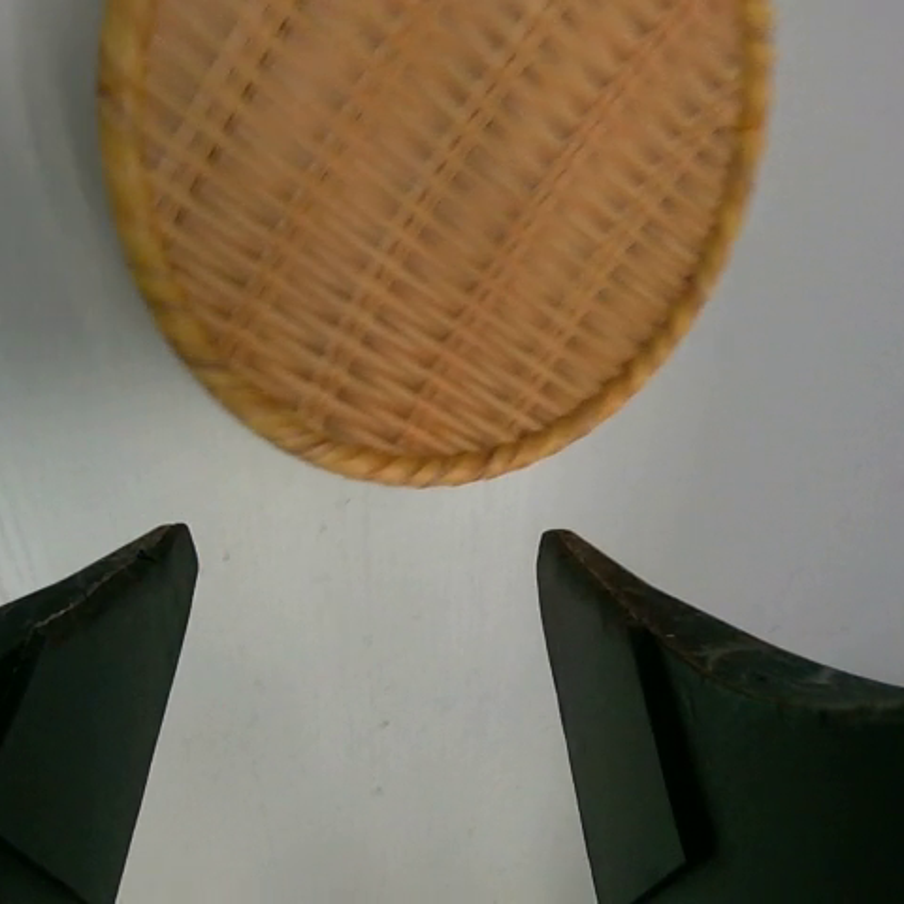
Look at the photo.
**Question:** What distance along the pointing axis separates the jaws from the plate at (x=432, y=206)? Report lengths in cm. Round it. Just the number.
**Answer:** 10

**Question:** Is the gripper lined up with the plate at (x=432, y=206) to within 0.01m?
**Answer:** no

